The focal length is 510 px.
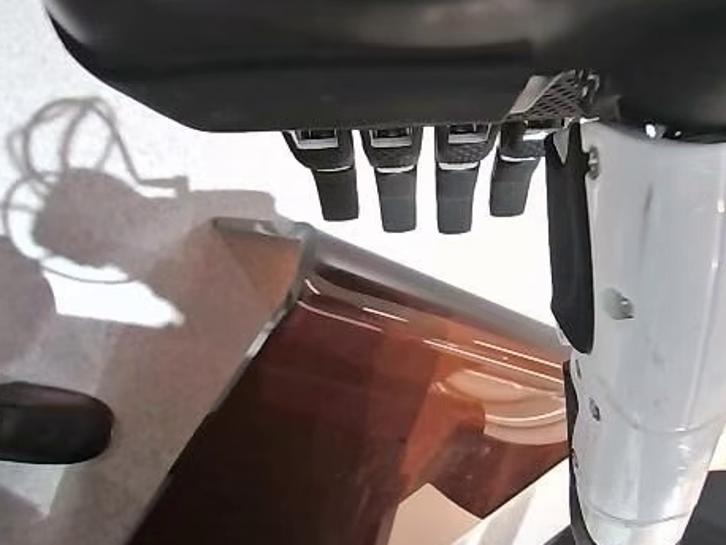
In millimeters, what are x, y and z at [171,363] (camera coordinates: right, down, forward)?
(-184, 89, 528)

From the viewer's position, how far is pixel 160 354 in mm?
524

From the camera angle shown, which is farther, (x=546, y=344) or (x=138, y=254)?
(x=138, y=254)

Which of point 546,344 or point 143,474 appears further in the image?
point 143,474

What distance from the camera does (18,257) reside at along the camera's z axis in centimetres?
48.2

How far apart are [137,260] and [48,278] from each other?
0.07 meters

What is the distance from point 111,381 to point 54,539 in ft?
0.46

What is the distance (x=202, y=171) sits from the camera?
0.54 metres

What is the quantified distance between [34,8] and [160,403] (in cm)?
38.0

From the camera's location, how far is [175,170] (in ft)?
1.74

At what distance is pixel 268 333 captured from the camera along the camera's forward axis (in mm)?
244

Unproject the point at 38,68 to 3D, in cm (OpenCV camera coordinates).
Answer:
(-28.8, -18.3, 49.3)

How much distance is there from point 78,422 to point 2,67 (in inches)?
12.43

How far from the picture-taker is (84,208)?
501mm

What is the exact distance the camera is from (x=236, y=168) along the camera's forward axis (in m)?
0.55

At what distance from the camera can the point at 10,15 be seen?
1.599 ft

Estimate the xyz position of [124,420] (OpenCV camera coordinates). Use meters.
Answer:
(-0.220, 0.138, 0.512)

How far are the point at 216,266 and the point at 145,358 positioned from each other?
108 mm

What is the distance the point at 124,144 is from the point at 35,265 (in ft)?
0.43

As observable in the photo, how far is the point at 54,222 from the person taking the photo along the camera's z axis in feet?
1.61
